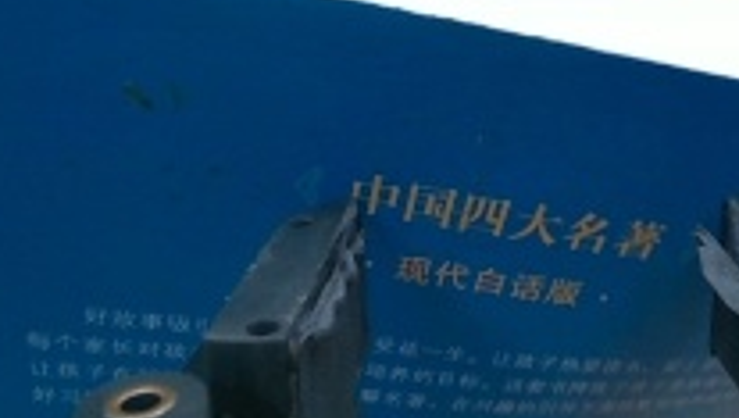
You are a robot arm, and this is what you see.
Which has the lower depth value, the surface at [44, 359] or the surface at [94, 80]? surface at [94, 80]
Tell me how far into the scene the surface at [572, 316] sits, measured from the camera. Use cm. 12.6
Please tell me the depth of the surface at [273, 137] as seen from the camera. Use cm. 9.1
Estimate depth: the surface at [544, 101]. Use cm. 8.8
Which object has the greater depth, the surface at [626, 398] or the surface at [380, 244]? surface at [626, 398]
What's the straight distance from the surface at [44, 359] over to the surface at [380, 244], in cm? 5.1
